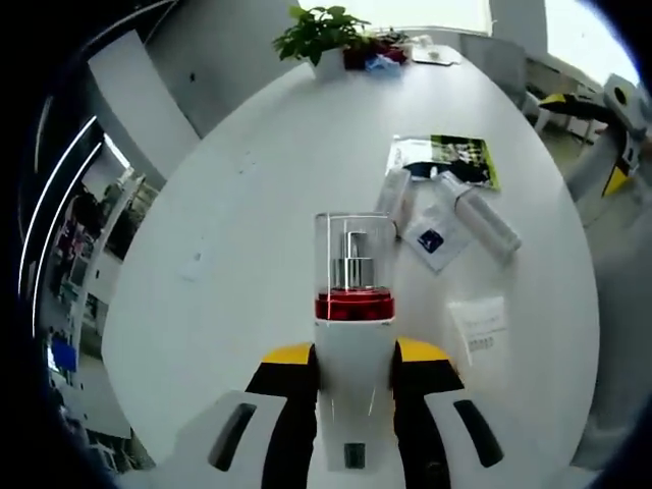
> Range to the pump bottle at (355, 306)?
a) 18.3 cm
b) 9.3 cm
b) 9.3 cm
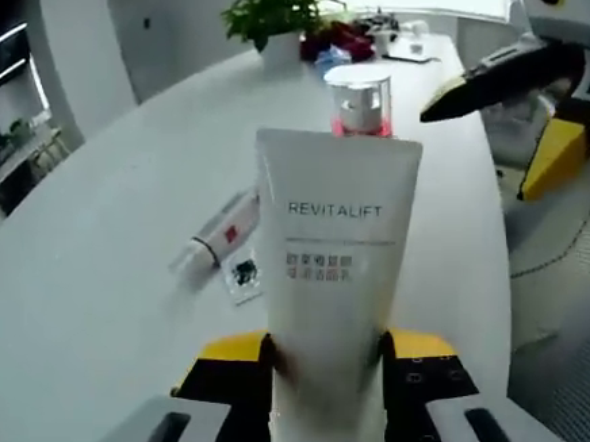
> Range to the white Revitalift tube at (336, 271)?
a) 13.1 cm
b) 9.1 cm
b) 9.1 cm
